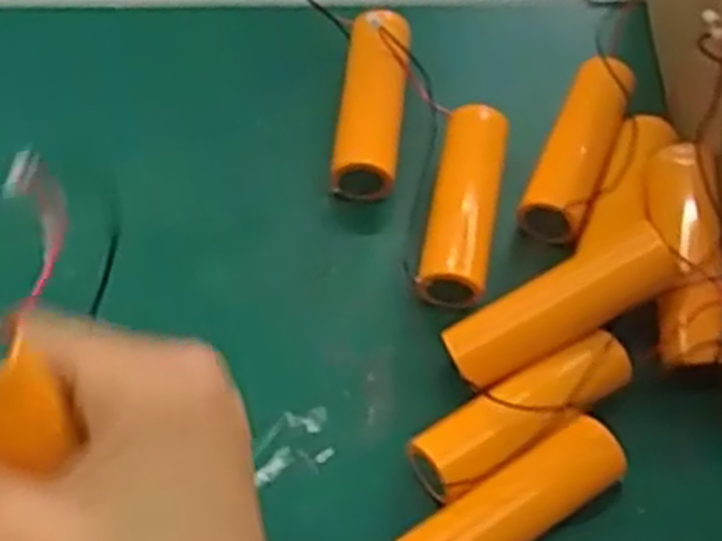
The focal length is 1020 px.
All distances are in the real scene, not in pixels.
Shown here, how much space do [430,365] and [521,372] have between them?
0.032 meters

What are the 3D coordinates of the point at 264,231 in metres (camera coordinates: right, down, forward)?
(-0.034, -0.013, 0.361)

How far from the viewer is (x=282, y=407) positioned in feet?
1.062

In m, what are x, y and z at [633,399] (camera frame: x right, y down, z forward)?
(0.085, 0.040, 0.320)

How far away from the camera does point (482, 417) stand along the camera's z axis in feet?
0.982

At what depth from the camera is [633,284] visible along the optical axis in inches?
12.13

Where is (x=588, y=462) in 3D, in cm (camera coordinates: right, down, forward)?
(6.7, 5.6, 29.8)

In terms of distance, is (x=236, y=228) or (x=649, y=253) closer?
(x=649, y=253)

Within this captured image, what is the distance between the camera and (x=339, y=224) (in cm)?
36.1

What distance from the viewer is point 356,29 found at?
381 millimetres

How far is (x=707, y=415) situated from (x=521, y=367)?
0.062 meters

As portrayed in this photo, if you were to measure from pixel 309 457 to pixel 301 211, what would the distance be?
0.094 metres

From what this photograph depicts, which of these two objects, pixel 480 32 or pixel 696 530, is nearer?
pixel 696 530

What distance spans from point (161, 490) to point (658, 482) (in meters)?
0.179

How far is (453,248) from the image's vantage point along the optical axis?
1.101 feet

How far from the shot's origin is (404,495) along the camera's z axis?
0.308 meters

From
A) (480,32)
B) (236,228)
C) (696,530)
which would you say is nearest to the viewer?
(696,530)

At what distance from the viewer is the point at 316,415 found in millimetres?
322

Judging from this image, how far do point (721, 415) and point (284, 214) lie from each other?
16.0 centimetres

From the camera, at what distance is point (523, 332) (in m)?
0.315

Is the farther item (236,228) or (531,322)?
(236,228)

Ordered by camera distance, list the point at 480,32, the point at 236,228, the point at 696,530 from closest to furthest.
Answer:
the point at 696,530, the point at 236,228, the point at 480,32
